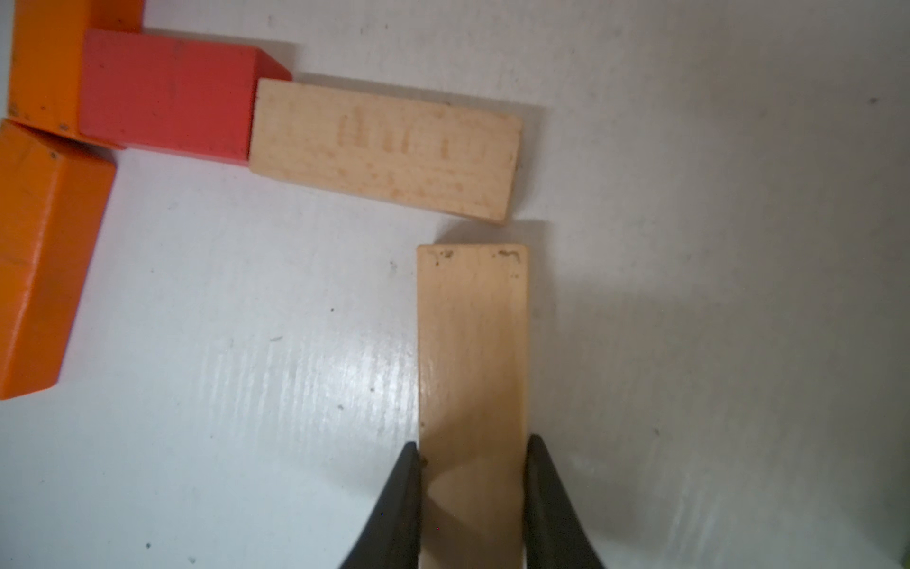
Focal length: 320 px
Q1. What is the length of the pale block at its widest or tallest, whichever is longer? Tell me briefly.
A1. Somewhere around 2.9 inches.

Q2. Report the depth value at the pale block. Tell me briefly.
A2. Roughly 3.3 inches from the viewpoint.

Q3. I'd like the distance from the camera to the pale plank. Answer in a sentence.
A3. The pale plank sits about 3.2 inches away.

